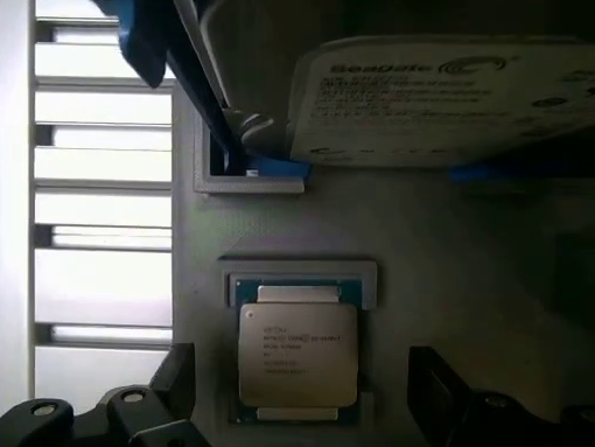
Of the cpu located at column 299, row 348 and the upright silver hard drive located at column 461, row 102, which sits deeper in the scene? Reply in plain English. From the camera's viewpoint, the farther of the cpu located at column 299, row 348 and the upright silver hard drive located at column 461, row 102 is the cpu.
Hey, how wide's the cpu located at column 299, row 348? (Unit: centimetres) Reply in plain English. To fit around the cpu located at column 299, row 348, the fingers should spread 4.3cm.
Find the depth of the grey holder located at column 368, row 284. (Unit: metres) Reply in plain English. The grey holder located at column 368, row 284 sits 0.164m from the camera.
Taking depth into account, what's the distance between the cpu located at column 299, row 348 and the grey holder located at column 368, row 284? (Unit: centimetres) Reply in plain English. A straight line from the cpu located at column 299, row 348 to the grey holder located at column 368, row 284 would be 3.3cm long.
